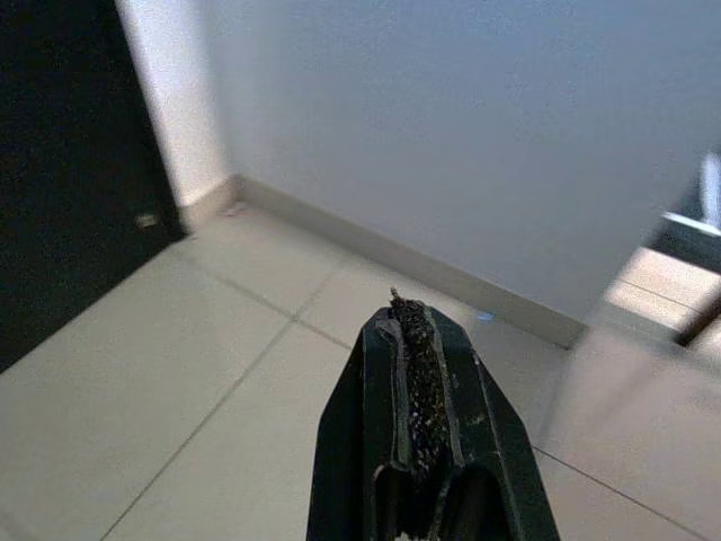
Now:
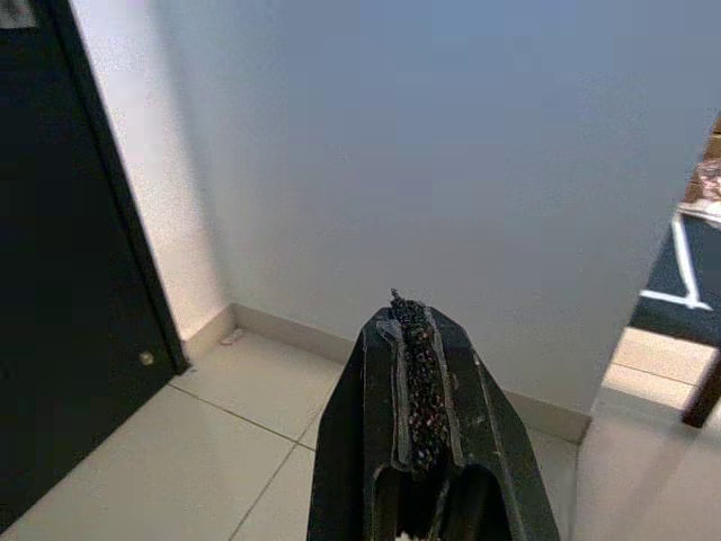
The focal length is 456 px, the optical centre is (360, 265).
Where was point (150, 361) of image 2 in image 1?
[148, 223]
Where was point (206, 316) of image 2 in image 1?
[209, 183]
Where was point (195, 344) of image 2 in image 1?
[196, 211]
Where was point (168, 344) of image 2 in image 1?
[166, 210]
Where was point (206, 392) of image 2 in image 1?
[206, 262]
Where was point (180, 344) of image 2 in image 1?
[180, 209]
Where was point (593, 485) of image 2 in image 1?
[576, 387]
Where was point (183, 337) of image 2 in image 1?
[183, 202]
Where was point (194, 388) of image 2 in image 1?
[193, 255]
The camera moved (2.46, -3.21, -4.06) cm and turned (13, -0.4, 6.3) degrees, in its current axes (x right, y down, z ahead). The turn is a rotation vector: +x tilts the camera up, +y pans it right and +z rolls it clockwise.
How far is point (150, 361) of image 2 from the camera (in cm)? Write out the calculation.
In image 1: (148, 223)
Lens distortion: small
With the camera's turn undone = (148, 223) rotated by (-13, 0.4, -6.3) degrees = (152, 350)
Disparity in y = 350 − 361 = -11 px
Pixels from centre = 350 − 265 = 85 px
Depth = (focal length × move down − pixels from centre × move ahead) ÷ disparity = (456 × (-3.21) − 85 × (-4.06)) ÷ (-11) = (-1463.76 − (-345.1)) ÷ (-11) = -1118.66 ÷ (-11) = 101.7 cm
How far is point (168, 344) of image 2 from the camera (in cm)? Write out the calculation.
In image 1: (166, 210)
Lens distortion: small
With the camera's turn undone = (166, 210) rotated by (-13, 0.4, -6.3) degrees = (170, 335)
Disparity in y = 335 − 344 = -9 px, too small to triangulate
Depth by eye ≈ 106.5 cm
